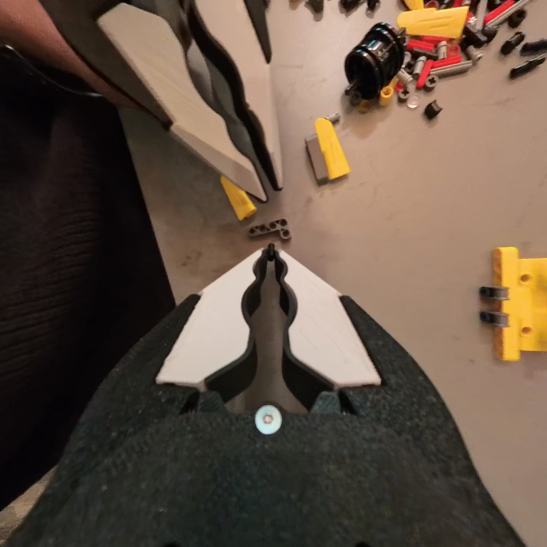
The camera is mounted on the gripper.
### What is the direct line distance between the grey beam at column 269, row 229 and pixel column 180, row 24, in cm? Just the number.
12.3

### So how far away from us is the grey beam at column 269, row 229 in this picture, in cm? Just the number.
17.4

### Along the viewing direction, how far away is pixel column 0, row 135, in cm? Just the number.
15.2

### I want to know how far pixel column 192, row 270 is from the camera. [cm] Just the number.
19.2

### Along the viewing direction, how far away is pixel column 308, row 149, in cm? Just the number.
16.1

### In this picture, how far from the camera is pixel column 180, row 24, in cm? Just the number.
12.5

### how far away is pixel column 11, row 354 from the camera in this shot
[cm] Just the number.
12.2

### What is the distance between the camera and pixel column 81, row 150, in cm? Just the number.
17.6

